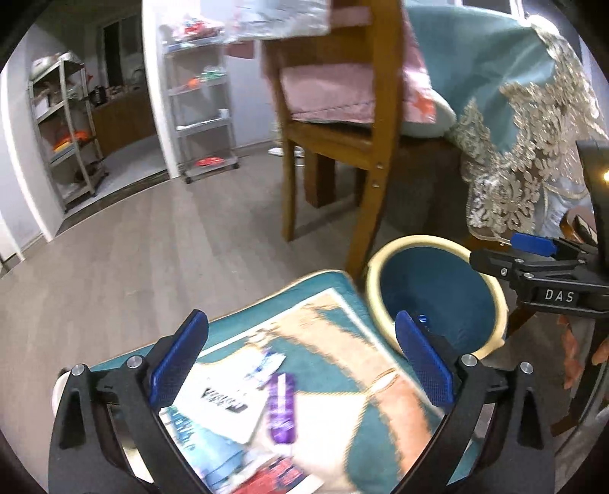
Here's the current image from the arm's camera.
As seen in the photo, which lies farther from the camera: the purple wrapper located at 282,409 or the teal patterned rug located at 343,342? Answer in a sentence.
Out of the purple wrapper located at 282,409 and the teal patterned rug located at 343,342, the one further from the camera is the teal patterned rug.
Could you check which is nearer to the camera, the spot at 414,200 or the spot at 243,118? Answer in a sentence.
The nearer to the camera, of the spot at 414,200 and the spot at 243,118, is the spot at 414,200.
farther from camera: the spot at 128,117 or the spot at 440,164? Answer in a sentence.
Of the pair the spot at 128,117 and the spot at 440,164, the one farther out is the spot at 128,117.
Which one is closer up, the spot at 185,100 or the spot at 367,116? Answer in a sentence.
In the depth comparison of the spot at 185,100 and the spot at 367,116, the closer one is the spot at 367,116.
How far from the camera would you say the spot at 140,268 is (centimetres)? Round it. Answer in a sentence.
Looking through the camera, the spot at 140,268 is about 74 cm away.
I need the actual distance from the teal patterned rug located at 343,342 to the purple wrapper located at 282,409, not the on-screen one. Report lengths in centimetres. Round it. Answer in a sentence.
The teal patterned rug located at 343,342 and the purple wrapper located at 282,409 are 12 cm apart.
